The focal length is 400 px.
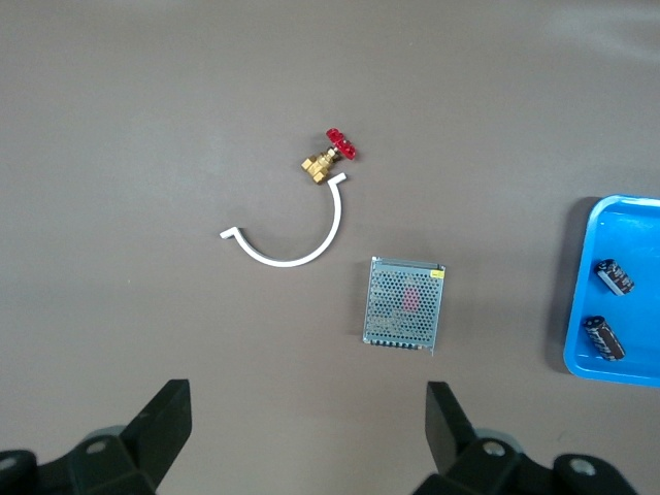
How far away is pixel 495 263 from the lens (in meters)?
0.586

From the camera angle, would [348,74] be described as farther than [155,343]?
No

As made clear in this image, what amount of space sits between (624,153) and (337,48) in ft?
1.421

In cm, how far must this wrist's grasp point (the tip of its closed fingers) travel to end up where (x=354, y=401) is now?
48.5

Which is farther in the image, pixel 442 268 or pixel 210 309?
pixel 210 309

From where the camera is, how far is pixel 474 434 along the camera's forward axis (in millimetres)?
115

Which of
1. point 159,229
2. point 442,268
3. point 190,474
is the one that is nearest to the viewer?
point 442,268

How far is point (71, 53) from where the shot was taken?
0.576 m

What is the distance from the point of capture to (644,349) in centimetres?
58.9

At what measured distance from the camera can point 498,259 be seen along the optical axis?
586mm

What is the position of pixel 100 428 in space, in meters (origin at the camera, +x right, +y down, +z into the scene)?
(-0.375, 0.284, 0.637)

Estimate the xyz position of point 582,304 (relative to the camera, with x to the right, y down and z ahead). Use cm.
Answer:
(34.8, 7.4, 55.5)

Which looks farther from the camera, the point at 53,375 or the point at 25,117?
the point at 53,375

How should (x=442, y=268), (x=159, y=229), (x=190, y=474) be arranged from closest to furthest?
(x=442, y=268)
(x=159, y=229)
(x=190, y=474)

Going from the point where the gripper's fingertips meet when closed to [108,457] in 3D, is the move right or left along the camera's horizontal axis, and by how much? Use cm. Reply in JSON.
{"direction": "left", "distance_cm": 4.6}

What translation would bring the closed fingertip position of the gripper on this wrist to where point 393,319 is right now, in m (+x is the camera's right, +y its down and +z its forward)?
(0.095, 0.033, 0.400)

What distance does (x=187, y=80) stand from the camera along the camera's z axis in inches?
22.61

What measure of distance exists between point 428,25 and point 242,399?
2.024 ft

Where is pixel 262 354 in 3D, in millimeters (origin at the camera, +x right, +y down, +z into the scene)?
(-109, 157, 614)

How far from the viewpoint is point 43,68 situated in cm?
57.9

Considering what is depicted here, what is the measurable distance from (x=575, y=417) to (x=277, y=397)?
0.460 meters

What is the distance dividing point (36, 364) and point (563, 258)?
82.8 centimetres

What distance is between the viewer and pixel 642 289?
0.581m

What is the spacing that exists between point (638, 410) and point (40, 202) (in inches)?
37.89

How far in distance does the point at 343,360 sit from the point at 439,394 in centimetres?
48.8

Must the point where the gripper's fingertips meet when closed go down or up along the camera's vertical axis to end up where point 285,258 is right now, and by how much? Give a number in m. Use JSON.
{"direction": "up", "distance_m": 0.053}

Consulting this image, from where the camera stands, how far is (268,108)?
574 millimetres
